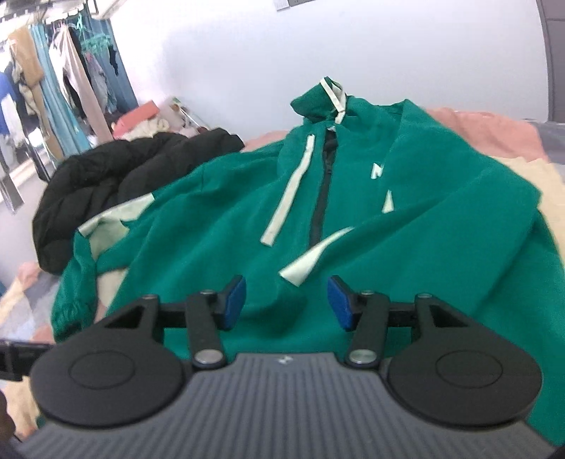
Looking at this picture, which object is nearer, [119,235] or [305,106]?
[119,235]

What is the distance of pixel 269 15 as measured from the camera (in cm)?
116.2

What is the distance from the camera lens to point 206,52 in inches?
56.47

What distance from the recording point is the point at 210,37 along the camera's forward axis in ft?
4.442

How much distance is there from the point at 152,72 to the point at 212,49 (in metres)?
0.639

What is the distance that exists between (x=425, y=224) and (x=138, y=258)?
0.335 m

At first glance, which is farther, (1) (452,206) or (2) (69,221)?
(2) (69,221)

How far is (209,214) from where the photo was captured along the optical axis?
363 mm

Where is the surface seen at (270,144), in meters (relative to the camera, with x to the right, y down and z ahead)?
(-0.031, -0.162, 0.521)

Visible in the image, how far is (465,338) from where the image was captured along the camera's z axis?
54 mm

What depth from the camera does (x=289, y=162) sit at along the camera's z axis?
0.414 m

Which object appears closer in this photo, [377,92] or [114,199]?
[114,199]

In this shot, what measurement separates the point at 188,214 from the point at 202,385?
323 millimetres

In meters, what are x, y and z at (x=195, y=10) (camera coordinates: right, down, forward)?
(-0.607, -1.438, 1.239)

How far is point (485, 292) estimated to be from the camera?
0.490 ft

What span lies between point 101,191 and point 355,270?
1.982ft

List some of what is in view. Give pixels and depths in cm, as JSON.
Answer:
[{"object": "bed", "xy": [494, 138], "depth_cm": 31.1}, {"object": "green zip hoodie", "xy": [406, 219], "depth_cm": 22.6}, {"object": "black padded jacket", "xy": [117, 177], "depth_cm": 60.4}]

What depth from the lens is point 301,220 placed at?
0.310 m
